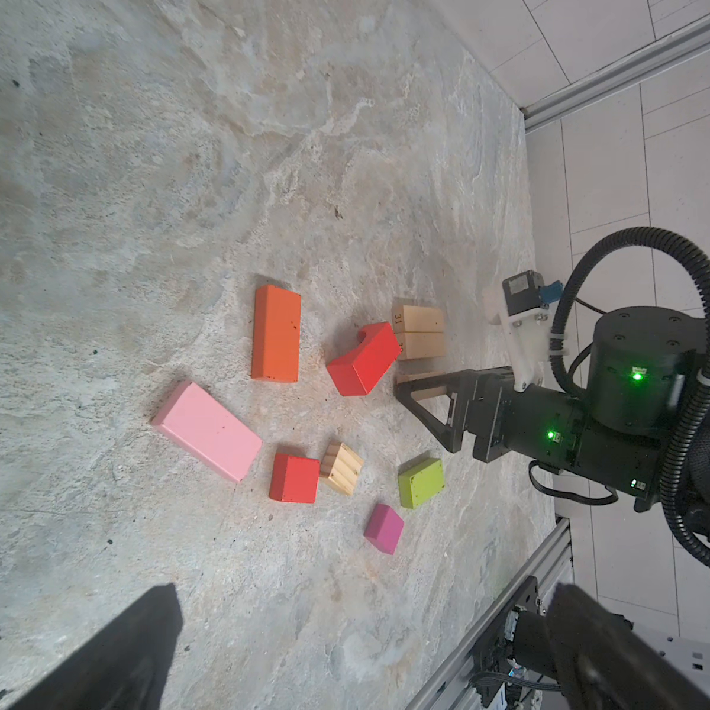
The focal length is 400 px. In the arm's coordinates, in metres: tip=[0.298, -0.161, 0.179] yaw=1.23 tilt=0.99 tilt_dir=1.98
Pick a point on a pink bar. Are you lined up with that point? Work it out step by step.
Pink bar: pixel (196, 422)
Going straight down, the gripper lands at: (112, 519)
Offset right in the image ≈ 0.033 m
Offset up in the image ≈ 0.047 m
Image right, in the arm's axes = (cos(yaw), sin(yaw)) = (cos(1.23), sin(1.23)) = (0.334, 0.942)
Image up, in the arm's axes = (-sin(yaw), cos(yaw)) = (-0.942, 0.334)
Move = offset right × image right + offset up × image up = 0.033 × (0.334, 0.942) + 0.047 × (-0.942, 0.334) = (-0.033, 0.047) m
New position = tip + move = (0.298, -0.161) + (-0.033, 0.047) = (0.265, -0.114) m
Distance to move = √((-0.033)² + 0.047²) = 0.057 m
Lined up (within 0.02 m)? 0.057 ≥ 0.02, so no
